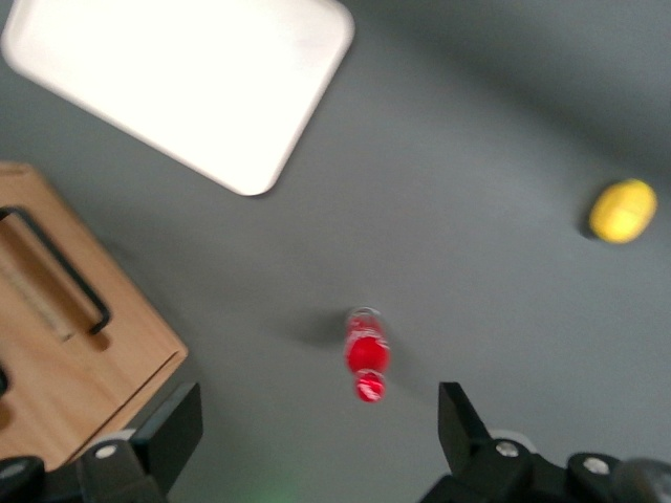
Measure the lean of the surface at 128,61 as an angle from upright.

89 degrees

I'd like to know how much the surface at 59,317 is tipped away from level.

89 degrees

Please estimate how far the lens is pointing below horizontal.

78 degrees

